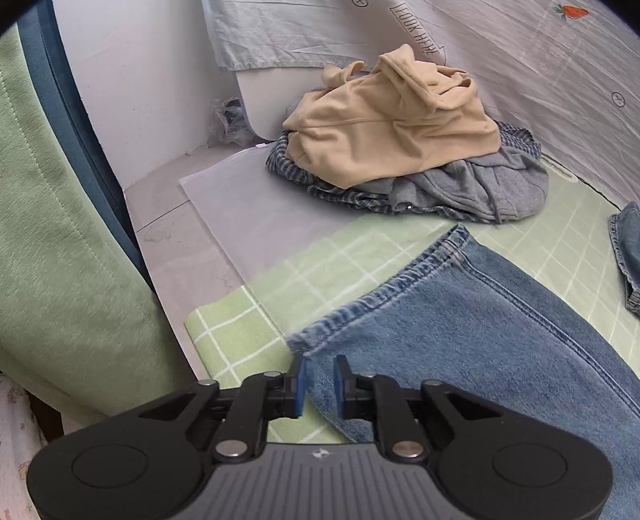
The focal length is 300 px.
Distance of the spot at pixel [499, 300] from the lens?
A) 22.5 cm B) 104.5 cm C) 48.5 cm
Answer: A
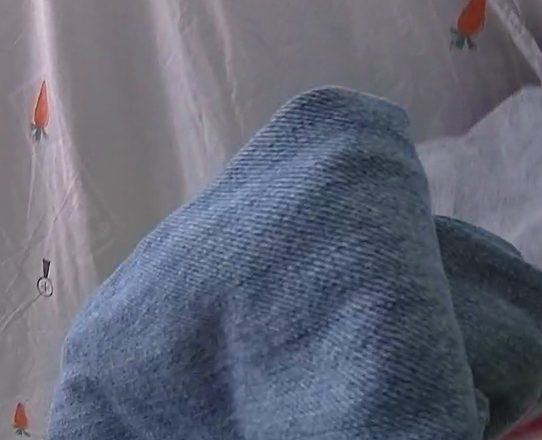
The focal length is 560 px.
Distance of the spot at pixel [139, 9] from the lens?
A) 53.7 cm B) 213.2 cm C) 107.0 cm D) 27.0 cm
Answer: A
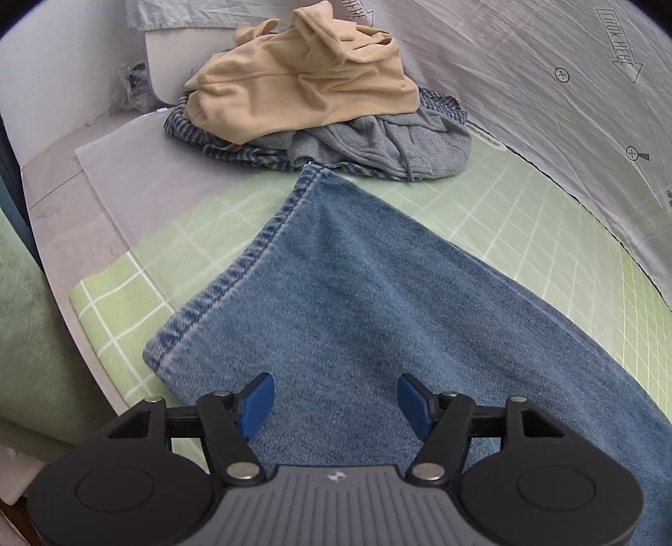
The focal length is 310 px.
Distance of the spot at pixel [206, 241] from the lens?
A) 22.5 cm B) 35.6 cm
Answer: A
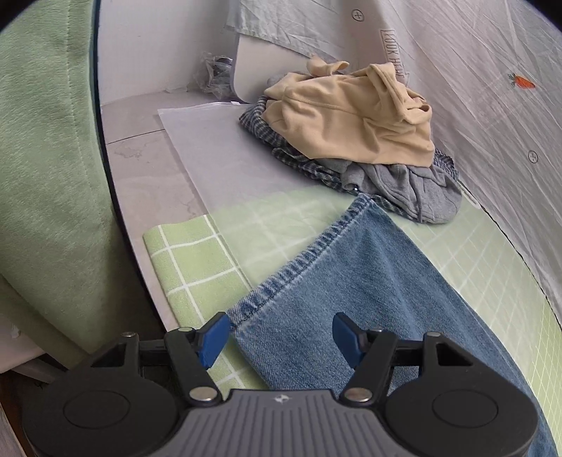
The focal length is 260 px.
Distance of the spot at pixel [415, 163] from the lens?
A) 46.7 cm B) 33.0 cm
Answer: B
